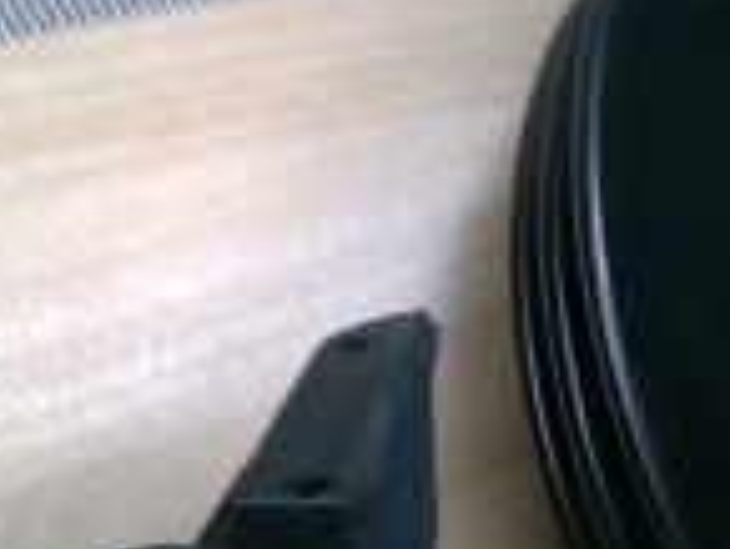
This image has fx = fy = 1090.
Find the distance between the spot at <571, 460> and the camera. Measure in centimeters. -> The camera is 10.2 cm from the spot at <571, 460>.
Distance from the spot at <229, 370> to the spot at <62, 98>? Measure in centimeters. -> My estimate is 4.7 cm.
Tell me the distance from the camera to the spot at <229, 370>. Measure in centimeters. -> Depth: 14.7 cm.
Depth order question: does the spot at <62, 98> come after the spot at <173, 460> going away from the camera? -> yes
Say the depth of the spot at <148, 299>. Measure in centimeters. -> That's 15.0 cm.
Work out how far the spot at <78, 309> is from the camera's viewpoint. Measure in centimeters. -> Around 14.7 cm.
